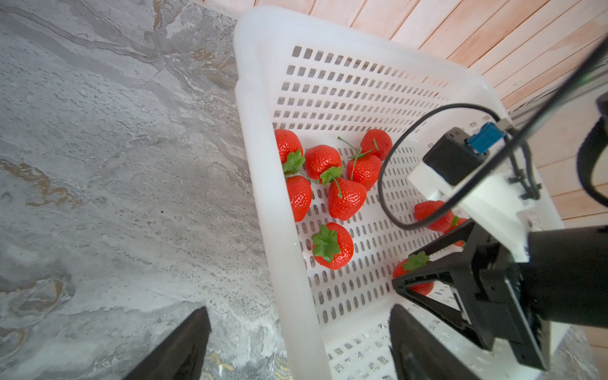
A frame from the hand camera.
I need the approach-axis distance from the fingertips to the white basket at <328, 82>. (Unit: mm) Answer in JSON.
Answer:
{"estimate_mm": 154}
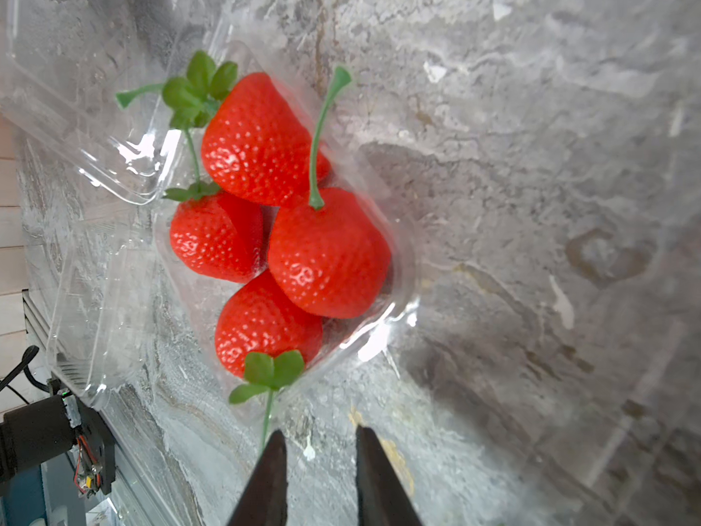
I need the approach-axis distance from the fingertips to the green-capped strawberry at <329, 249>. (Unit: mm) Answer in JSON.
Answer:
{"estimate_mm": 24}
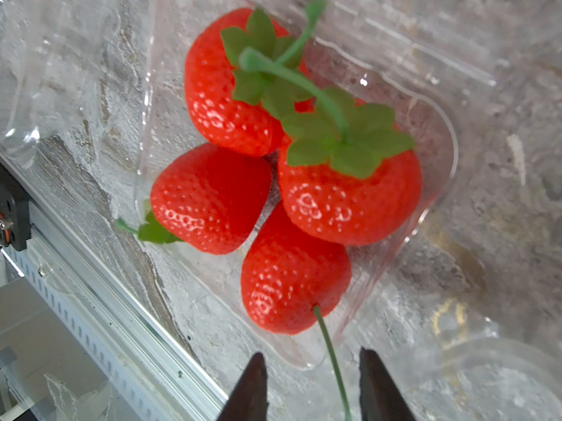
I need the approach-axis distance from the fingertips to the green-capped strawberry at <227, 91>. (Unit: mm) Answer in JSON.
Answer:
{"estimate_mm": 24}
